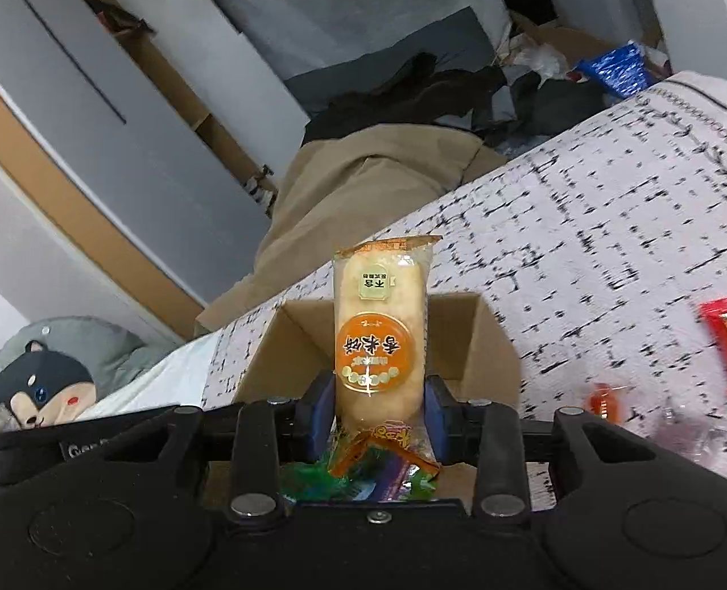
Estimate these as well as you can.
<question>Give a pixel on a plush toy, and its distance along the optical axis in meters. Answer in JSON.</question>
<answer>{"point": [43, 383], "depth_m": 0.643}</answer>
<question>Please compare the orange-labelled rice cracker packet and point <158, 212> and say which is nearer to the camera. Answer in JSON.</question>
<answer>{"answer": "orange-labelled rice cracker packet"}</answer>
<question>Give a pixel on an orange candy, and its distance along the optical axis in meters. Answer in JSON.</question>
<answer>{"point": [603, 401], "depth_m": 0.208}</answer>
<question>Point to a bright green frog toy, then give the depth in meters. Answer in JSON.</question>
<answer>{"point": null, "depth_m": null}</answer>
